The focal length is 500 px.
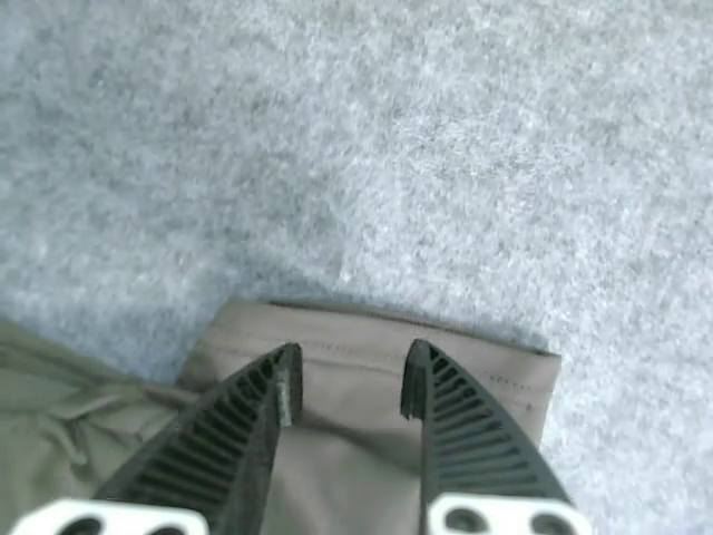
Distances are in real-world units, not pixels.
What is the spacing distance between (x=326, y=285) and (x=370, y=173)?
4.0 cm

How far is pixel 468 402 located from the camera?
99mm

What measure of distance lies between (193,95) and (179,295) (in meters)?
0.06

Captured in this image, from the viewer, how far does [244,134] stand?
160 mm

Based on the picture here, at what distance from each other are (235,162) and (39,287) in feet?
0.23

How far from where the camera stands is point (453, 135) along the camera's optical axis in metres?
0.17

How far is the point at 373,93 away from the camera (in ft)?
0.54

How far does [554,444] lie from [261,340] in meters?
0.11

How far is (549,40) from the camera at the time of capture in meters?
0.17

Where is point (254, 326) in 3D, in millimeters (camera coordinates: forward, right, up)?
(162, -30, -21)

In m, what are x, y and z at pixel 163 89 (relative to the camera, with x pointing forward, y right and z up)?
(0.156, -0.057, 0.053)

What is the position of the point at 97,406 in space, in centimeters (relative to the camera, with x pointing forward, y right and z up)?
(14.6, -7.2, -4.2)

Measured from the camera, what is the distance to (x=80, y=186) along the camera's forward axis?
155 mm

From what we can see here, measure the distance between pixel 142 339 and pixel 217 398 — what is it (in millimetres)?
71

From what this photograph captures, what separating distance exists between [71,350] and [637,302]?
191 millimetres

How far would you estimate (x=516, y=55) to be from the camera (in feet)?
0.56

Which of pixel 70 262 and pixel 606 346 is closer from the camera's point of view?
pixel 70 262

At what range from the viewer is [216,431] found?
9.2 cm

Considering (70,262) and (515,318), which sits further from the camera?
(515,318)

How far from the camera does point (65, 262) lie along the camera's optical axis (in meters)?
0.15
